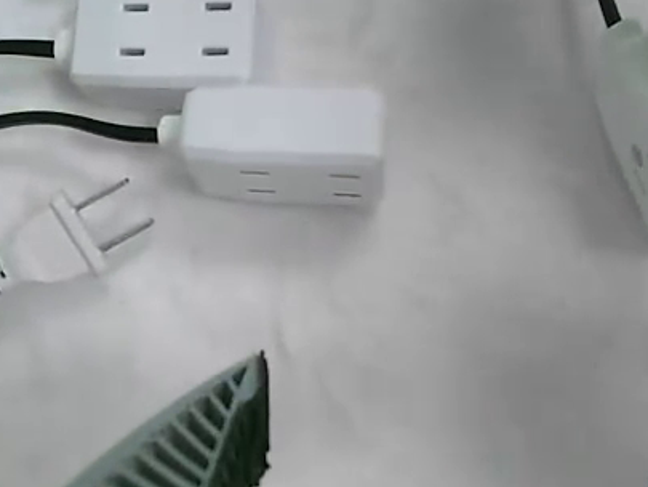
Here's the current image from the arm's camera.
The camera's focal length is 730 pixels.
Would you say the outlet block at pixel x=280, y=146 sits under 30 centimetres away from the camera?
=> Yep.
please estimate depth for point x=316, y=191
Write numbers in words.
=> Seventeen centimetres.
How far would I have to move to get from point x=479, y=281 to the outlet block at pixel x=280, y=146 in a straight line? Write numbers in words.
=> Six centimetres.
